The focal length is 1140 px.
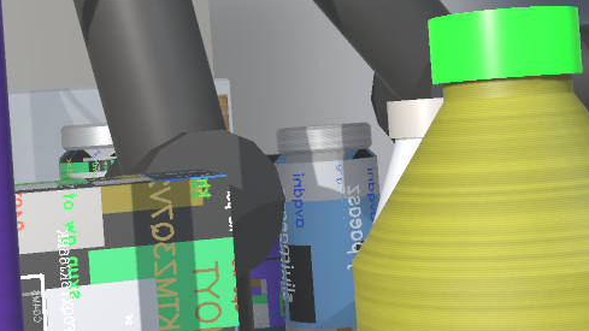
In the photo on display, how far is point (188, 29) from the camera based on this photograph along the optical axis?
483 millimetres

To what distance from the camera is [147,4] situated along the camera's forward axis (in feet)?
1.547

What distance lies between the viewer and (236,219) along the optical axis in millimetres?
476

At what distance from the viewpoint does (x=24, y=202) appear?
36.7 centimetres

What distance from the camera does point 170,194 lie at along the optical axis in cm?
37.7

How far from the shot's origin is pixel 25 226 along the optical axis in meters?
0.367

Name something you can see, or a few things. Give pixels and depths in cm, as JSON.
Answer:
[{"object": "bottle", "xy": [524, 248], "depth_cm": 20.0}, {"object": "jar", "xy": [324, 234], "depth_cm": 63.9}]

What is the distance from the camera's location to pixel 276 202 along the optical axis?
0.482m

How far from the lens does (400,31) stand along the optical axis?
1.832ft
